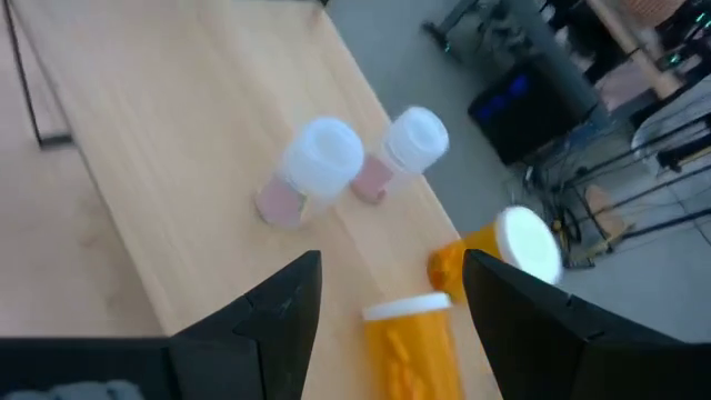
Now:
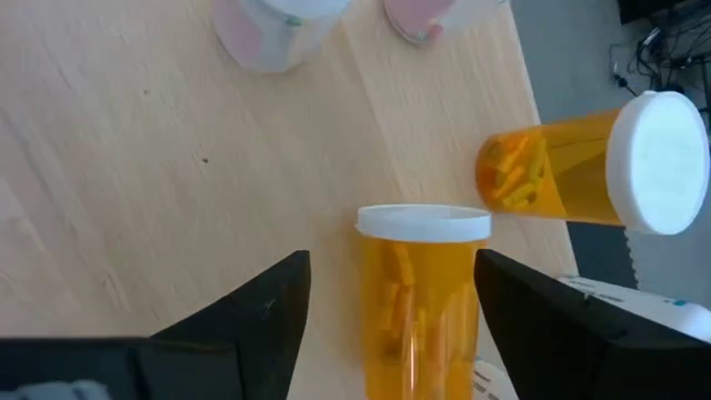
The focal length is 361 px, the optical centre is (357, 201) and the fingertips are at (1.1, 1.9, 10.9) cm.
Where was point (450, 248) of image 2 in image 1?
[428, 314]
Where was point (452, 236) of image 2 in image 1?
[427, 304]
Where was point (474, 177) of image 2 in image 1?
[429, 280]
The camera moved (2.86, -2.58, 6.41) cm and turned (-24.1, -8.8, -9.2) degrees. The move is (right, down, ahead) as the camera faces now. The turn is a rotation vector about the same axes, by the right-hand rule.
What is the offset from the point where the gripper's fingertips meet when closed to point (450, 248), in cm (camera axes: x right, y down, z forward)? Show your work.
In image 1: (428, 314)
Lens distortion: small
Without the rotation = (428, 314) rotated by (24.1, 8.8, 9.2) degrees = (477, 174)
Parallax in y = 174 - 248 = -74 px
Pixels from centre = 174 - 201 = -27 px
Depth = (focal length * move down - pixels from centre * move ahead) / parallax = (361 * (-2.58) - (-27) * 6.41) / (-74) = (-931.38 - (-173.07)) / (-74) = -758.31 / (-74) = 10.2 cm
Right of the camera = (x - centre x) * depth / focal length = (450 - 357) * 10.2 / 361 = 2.6 cm
Down from the camera = (y - centre y) * depth / focal length = (248 - 201) * 10.2 / 361 = 1.3 cm
From the fingertips = (right, down, depth) - fingertips = (2.6, 1.3, 10.2) - (1.1, 1.9, 10.9) = (1.5, -0.6, -0.7) cm
Is that point where the fingertips would close? yes
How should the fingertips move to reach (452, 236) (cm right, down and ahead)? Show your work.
In image 1: (427, 304)
Lens distortion: small
Without the rotation = (427, 304) rotated by (24.1, 8.8, 9.2) degrees = (478, 165)
Parallax in y = 165 - 236 = -71 px
Pixels from centre = 165 - 201 = -36 px
Depth = (focal length * move down - pixels from centre * move ahead) / parallax = (361 * (-2.58) - (-36) * 6.41) / (-71) = (-931.38 - (-230.76)) / (-71) = -700.62 / (-71) = 9.9 cm
Right of the camera = (x - centre x) * depth / focal length = (452 - 357) * 9.9 / 361 = 2.6 cm
Down from the camera = (y - centre y) * depth / focal length = (236 - 201) * 9.9 / 361 = 1.0 cm
From the fingertips = (right, down, depth) - fingertips = (2.6, 1.0, 9.9) - (1.1, 1.9, 10.9) = (1.5, -0.9, -1.0) cm
Is that point where the fingertips would close? maybe
